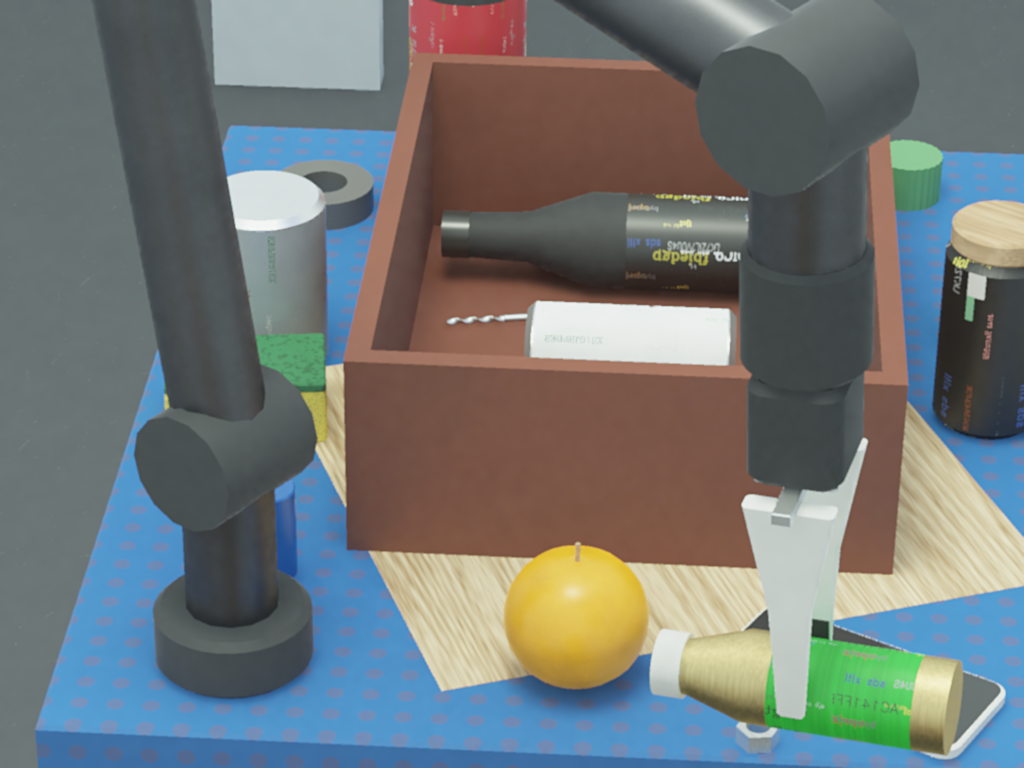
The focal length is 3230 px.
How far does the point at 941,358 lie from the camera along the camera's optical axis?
188.5 cm

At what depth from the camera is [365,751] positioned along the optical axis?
5.360ft

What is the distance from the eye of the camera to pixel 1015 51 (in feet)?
15.355

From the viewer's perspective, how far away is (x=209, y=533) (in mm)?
1629

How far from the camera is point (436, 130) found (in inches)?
81.90

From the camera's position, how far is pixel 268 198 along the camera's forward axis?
1.910m

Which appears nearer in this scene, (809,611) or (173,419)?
(809,611)

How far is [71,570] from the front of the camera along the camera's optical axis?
3480 millimetres

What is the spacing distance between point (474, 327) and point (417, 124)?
0.130 meters

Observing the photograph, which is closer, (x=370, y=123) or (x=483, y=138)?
(x=483, y=138)

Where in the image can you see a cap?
(916, 175)

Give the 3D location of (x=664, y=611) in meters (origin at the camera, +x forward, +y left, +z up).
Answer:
(1.734, -0.082, -0.122)

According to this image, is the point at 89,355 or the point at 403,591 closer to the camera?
the point at 403,591

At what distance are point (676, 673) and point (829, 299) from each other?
8.65 inches

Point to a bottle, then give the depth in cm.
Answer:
(835, 687), 142.4 cm

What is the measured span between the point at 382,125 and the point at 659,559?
107.23 inches

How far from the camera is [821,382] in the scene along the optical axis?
133.6 cm

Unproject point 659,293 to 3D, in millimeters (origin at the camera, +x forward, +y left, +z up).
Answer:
(2037, -93, 57)

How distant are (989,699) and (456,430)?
1.044 ft
